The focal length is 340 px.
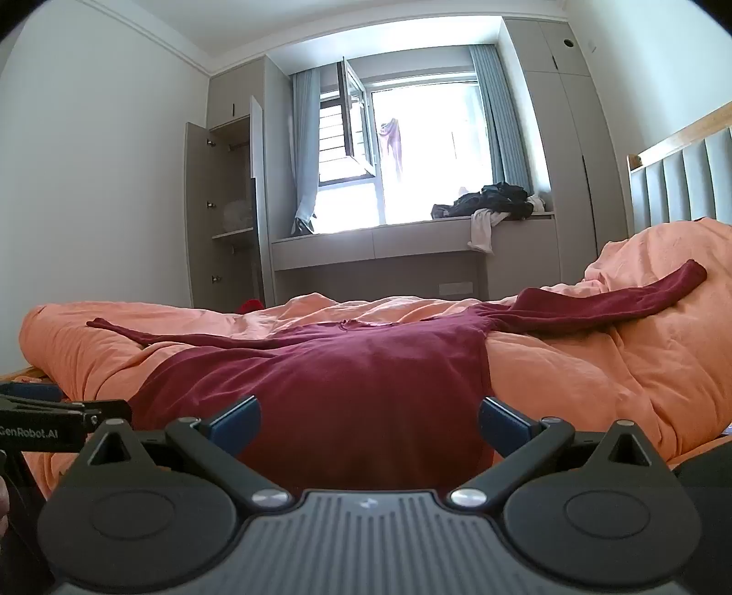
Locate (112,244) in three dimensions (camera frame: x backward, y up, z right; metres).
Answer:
(-1.457, 0.426, -1.444)

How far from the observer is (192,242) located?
6.960 ft

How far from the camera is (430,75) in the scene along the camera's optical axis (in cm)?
229.5

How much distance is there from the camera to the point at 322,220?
9.166 feet

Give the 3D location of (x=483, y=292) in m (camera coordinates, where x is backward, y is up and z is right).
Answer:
(-2.152, 0.183, 0.734)

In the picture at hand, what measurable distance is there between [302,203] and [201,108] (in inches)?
47.78

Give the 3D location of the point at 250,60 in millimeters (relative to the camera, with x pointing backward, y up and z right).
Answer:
(-2026, 2104, -981)

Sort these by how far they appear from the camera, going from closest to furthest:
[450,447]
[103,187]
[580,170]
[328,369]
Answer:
1. [450,447]
2. [328,369]
3. [103,187]
4. [580,170]

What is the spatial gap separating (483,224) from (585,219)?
0.696m

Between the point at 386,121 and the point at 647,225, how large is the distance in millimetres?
2494

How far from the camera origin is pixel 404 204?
2.884 metres

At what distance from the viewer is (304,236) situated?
214.5cm

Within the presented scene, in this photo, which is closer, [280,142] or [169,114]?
[169,114]

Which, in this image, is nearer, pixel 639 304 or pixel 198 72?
pixel 639 304

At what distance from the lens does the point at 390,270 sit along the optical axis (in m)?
2.563

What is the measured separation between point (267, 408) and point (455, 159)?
300.0 centimetres

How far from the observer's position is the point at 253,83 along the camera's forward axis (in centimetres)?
205.1

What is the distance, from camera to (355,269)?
8.522ft

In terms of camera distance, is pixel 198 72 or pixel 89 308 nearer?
pixel 89 308

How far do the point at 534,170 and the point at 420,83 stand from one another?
1.320 meters

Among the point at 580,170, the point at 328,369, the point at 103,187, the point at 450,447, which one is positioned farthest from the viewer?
the point at 580,170

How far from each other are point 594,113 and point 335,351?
2.446 m

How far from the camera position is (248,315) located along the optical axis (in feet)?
3.424
